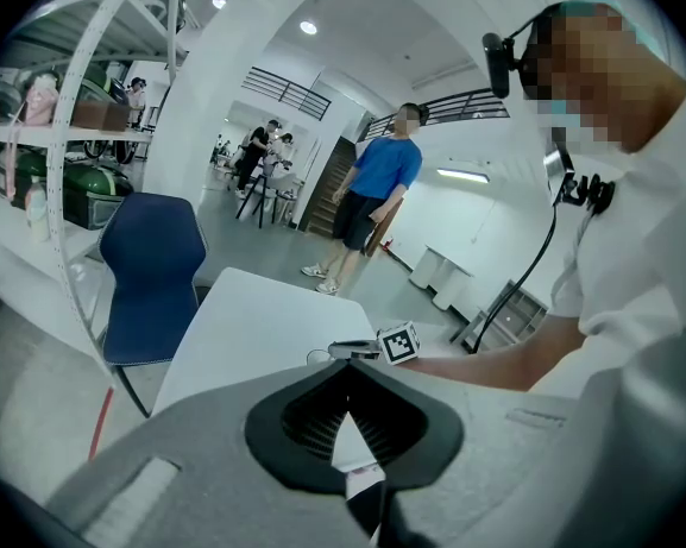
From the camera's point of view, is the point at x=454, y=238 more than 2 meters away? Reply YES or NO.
YES.
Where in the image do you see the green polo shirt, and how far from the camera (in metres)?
Not in this picture.
